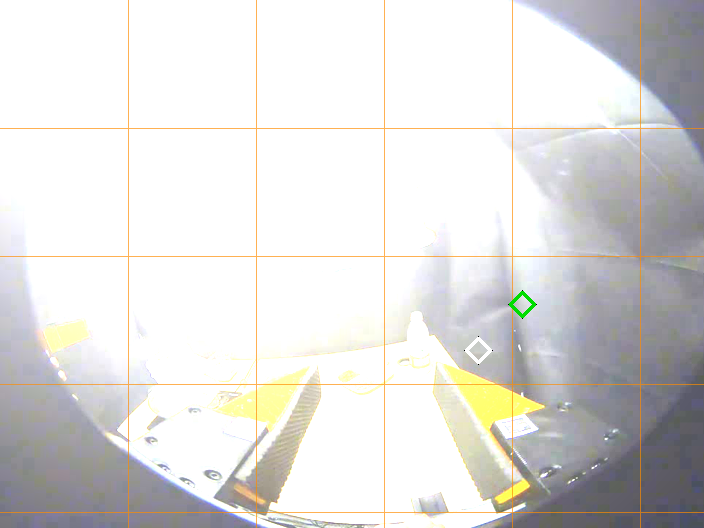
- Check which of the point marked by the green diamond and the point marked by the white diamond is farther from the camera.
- the point marked by the white diamond
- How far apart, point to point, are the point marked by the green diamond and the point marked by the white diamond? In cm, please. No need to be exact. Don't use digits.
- thirty-four centimetres
